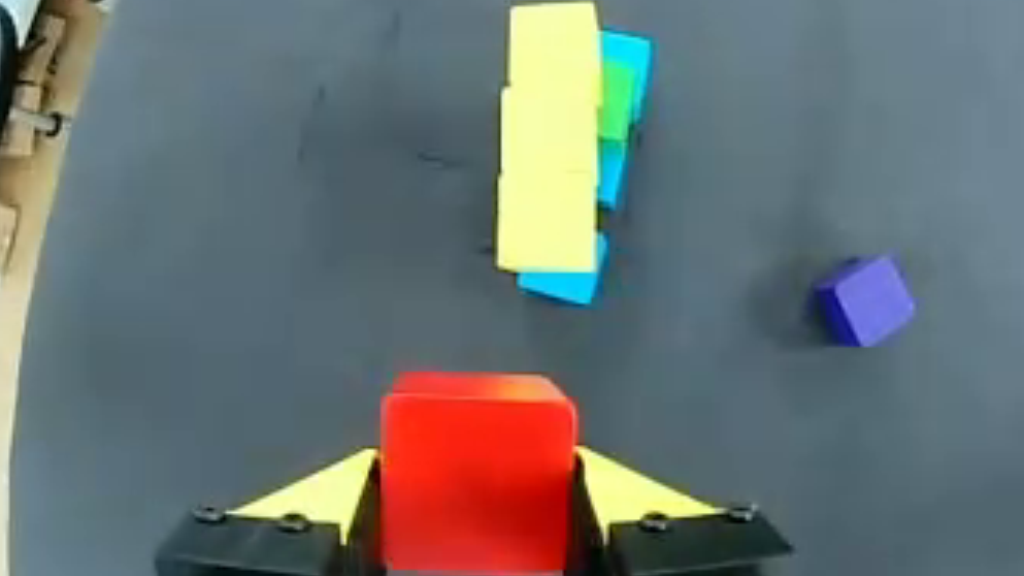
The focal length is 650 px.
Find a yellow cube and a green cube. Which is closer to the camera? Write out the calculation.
Yellow cube: pixel (542, 205), depth ≈ 21.1 cm
Green cube: pixel (617, 103), depth ≈ 24.2 cm
Comparison: 21.1 < 24.2
Closer: yellow cube
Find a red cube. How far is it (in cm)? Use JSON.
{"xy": [481, 447], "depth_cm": 10.2}
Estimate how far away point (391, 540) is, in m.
0.101
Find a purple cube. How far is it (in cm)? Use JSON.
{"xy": [864, 298], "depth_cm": 23.5}
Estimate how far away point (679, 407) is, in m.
0.275
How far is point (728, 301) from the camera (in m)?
0.277
